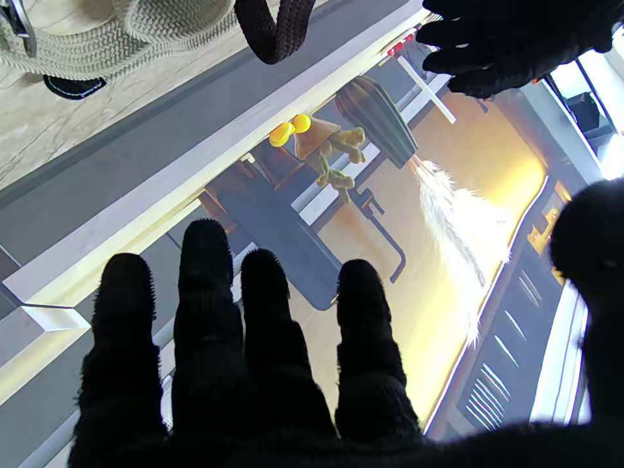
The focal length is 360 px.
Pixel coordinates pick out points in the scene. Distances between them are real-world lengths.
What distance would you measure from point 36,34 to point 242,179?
350 mm

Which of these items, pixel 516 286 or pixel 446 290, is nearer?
pixel 446 290

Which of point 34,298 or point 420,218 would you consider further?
point 420,218

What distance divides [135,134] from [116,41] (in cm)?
25.9

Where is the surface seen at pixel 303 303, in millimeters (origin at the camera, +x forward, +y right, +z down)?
(519, -13, 102)

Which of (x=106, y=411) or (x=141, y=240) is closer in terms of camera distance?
(x=106, y=411)

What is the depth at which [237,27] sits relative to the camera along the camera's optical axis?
47.4 centimetres

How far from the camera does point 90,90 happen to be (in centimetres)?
24.9

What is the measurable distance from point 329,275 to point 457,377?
303 mm

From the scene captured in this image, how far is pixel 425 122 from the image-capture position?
77.9cm

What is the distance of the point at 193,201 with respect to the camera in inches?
18.71

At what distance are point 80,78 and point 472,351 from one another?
709 mm

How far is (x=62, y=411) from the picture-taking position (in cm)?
34.8

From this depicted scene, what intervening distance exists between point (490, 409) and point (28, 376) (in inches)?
27.91

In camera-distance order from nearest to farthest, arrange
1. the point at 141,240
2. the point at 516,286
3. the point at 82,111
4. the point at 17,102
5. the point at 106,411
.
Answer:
the point at 106,411 < the point at 17,102 < the point at 82,111 < the point at 141,240 < the point at 516,286

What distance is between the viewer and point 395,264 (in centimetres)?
63.3

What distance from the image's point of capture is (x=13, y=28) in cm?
16.0

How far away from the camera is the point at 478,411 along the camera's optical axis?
2.119ft

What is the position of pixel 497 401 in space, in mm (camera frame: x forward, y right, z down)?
(675, 333, 303)

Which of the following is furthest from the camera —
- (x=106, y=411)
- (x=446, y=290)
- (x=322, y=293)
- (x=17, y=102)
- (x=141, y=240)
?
(x=446, y=290)

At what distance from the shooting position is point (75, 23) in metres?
0.205

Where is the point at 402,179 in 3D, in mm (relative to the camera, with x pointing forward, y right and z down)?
(698, 170, -104)

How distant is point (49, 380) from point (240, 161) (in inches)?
14.21
